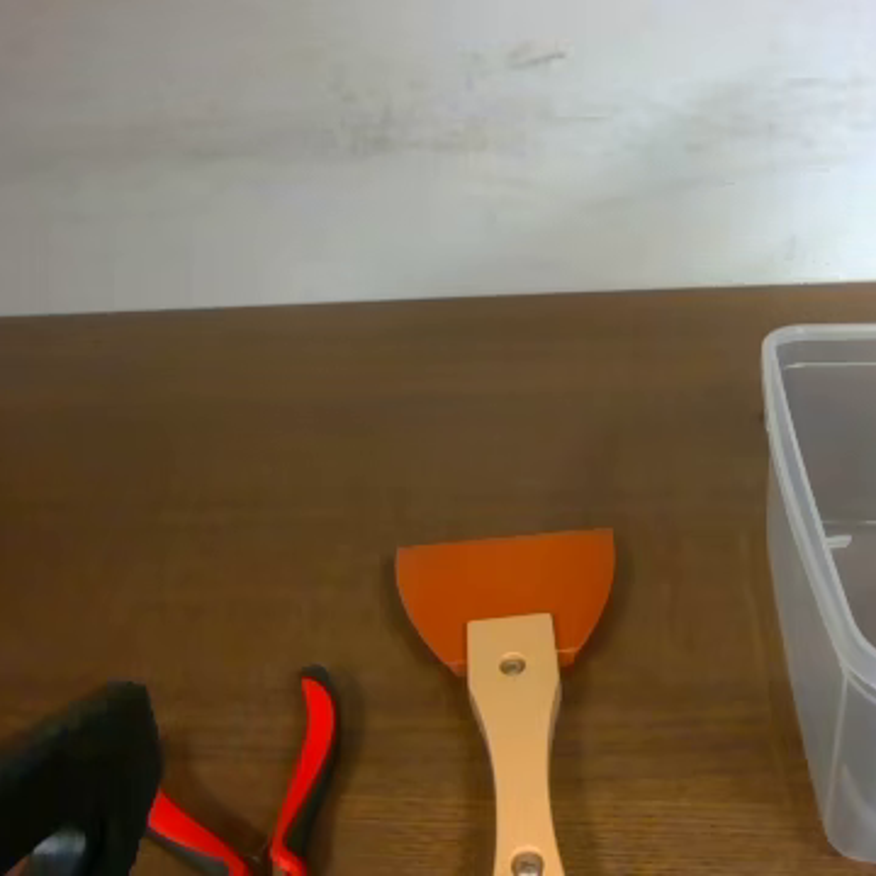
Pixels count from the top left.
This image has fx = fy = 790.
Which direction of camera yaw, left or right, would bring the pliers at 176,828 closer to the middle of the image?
Left

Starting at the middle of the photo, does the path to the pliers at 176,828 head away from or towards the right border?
Away from

